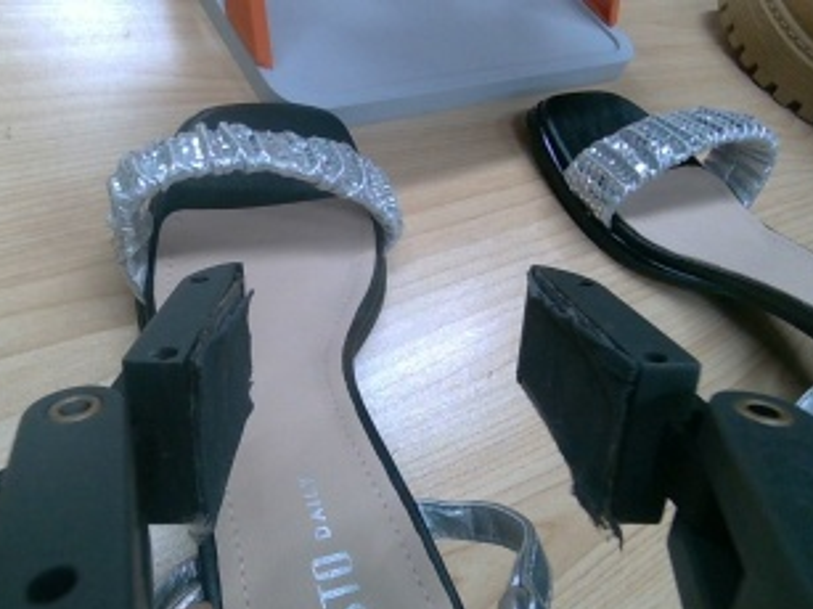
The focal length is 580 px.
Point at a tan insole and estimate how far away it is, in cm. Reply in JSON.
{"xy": [327, 573], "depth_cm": 12.0}
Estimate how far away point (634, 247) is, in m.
0.253
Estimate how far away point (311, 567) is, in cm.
12.1
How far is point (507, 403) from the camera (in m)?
0.208
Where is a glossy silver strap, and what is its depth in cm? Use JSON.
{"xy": [721, 136], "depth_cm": 24.8}
